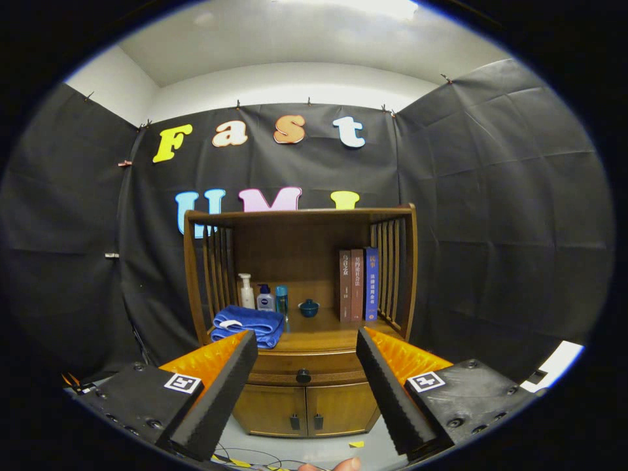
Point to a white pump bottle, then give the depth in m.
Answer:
(246, 292), 0.651 m

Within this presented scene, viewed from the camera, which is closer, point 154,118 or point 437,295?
point 437,295

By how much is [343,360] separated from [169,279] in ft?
3.583

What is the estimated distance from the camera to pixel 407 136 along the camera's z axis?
117.1 centimetres

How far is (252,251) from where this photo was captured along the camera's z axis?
2.576 feet

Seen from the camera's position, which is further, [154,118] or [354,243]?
[154,118]

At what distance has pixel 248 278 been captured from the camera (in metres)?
0.666

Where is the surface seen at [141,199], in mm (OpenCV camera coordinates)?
(-1103, -280, 1031)

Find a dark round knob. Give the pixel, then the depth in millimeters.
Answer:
(303, 376), 392 millimeters

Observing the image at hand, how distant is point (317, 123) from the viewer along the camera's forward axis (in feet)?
3.895

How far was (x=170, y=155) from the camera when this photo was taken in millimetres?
1079

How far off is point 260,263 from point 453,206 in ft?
3.056

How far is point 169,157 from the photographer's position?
3.534ft

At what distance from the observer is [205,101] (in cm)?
116.7

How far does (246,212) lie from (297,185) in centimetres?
70.9

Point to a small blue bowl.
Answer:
(309, 308)

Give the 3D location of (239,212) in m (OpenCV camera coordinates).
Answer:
(-0.166, -0.059, 0.454)

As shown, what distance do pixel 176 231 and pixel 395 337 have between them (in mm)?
1207

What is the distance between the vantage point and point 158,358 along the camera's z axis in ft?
3.115

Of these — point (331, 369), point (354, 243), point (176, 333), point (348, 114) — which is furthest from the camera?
point (348, 114)

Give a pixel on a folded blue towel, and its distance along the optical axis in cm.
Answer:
[248,324], 48.7 cm
